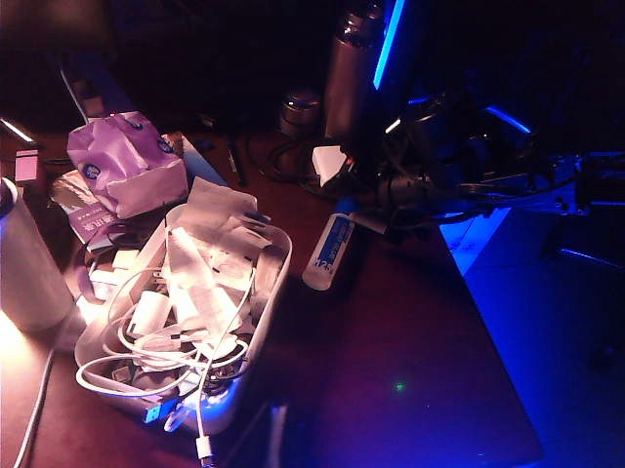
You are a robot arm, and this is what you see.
1. How wide must the gripper open to fit around the glue seen at (331, 252), in cm?
about 4 cm
2. Could you estimate how far the glue seen at (331, 252) is from the camera, in cm?
about 60 cm
3. The tall metal flask seen at (351, 73) is how far from the camera, in cm?
about 67 cm
